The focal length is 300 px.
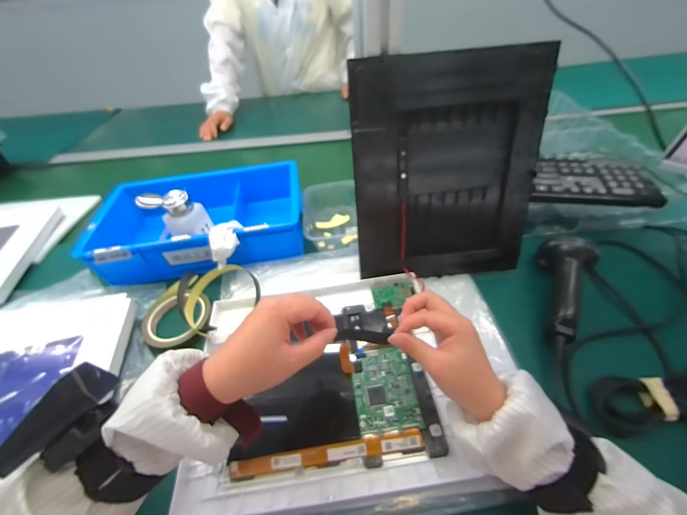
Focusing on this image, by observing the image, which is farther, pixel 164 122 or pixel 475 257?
pixel 164 122

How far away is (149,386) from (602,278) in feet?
1.87

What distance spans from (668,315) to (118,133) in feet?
5.24

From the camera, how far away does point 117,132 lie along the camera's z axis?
1135 mm

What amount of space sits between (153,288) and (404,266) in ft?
1.39

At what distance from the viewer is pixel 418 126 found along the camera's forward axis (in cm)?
36.5

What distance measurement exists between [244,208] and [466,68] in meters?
0.46

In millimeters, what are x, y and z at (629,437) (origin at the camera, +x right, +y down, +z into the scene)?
(300, 189, 310)

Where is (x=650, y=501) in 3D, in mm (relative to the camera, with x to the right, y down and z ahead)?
(231, 184, 223)

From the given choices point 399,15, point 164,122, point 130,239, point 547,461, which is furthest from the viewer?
point 164,122

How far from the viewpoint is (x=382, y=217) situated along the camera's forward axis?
1.339 ft

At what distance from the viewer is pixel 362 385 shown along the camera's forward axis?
352 millimetres

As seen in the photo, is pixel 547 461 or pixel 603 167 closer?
pixel 547 461

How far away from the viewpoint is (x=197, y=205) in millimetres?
475

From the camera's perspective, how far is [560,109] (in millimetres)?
733

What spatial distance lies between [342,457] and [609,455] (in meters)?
0.24

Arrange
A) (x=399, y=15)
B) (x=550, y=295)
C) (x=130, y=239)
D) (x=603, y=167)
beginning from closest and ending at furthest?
(x=399, y=15), (x=550, y=295), (x=603, y=167), (x=130, y=239)

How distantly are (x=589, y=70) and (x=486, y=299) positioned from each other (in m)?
0.66

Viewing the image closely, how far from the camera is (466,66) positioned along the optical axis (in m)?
0.34

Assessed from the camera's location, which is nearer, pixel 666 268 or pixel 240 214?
pixel 666 268

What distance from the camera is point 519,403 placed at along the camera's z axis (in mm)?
231

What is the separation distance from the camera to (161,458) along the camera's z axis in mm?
205

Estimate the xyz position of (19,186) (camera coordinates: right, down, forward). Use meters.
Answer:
(-0.964, -0.210, 0.877)
